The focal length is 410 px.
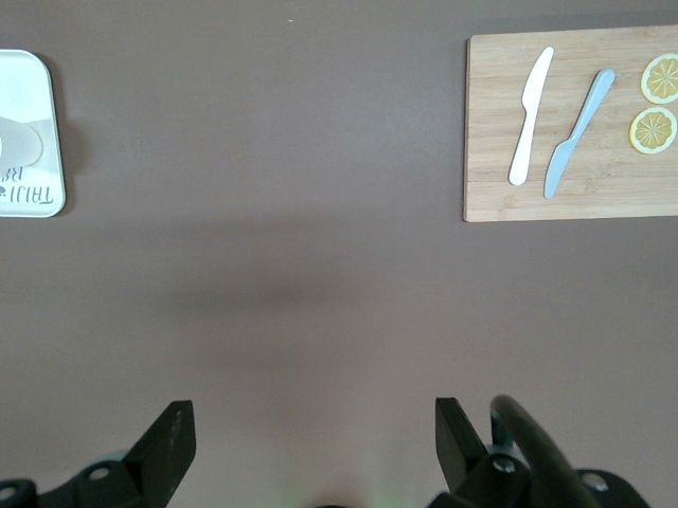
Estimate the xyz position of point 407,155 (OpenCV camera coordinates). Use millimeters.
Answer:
(90, -138, 562)

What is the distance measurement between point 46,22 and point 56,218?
0.259 meters

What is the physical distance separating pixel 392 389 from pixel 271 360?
0.631 ft

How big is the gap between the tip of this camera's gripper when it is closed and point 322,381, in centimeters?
49.0

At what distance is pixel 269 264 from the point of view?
0.596m

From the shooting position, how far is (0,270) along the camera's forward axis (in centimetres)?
60.6

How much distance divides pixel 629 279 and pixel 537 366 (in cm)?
18.3

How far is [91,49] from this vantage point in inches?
21.26

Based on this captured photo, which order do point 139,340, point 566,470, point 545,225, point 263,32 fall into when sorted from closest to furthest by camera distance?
point 566,470 → point 263,32 → point 545,225 → point 139,340

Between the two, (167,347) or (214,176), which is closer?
(214,176)

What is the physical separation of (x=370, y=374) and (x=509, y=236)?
0.950ft

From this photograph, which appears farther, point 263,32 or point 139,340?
point 139,340

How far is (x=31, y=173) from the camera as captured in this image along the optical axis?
0.573 meters

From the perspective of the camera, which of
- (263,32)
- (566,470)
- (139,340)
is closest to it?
(566,470)

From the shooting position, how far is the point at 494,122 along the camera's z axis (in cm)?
53.8

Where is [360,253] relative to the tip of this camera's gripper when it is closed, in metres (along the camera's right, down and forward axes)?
(0.039, -0.063, 0.427)

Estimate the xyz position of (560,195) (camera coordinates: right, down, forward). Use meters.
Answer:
(0.300, -0.083, 0.556)

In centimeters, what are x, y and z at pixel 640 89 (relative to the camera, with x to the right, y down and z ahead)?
(38.5, -21.5, 52.3)

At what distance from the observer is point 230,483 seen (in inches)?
26.58

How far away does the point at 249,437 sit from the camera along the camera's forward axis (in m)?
0.657

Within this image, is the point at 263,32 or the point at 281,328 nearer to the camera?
the point at 263,32

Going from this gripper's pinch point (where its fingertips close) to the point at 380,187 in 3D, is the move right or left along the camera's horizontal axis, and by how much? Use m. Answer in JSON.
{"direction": "right", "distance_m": 0.066}

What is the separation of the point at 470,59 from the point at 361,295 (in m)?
0.349

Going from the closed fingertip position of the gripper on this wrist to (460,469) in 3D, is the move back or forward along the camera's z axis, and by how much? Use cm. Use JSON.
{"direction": "back", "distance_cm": 4.5}

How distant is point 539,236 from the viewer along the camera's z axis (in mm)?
580

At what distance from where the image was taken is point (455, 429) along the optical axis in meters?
0.125

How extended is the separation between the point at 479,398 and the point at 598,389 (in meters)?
0.183
